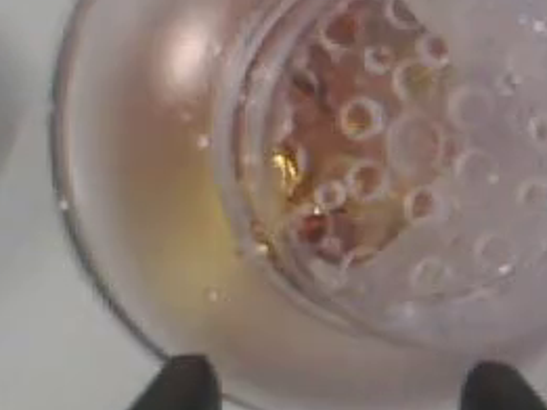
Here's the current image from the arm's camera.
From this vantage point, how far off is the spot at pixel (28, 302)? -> I'd say 0.304 m.
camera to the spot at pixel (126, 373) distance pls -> It's 0.309 m away.
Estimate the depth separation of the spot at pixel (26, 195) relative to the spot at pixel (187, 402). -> The spot at pixel (26, 195) is farther by 0.198 m.
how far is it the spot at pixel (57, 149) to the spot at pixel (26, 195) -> Around 0.016 m, point to point.
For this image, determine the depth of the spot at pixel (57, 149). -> 0.301 m, roughly.
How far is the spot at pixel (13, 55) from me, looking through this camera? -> It's roughly 0.298 m from the lens.
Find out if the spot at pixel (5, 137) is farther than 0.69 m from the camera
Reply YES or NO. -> NO.
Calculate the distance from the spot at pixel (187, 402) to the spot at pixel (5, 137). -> About 0.211 m, straight-line.
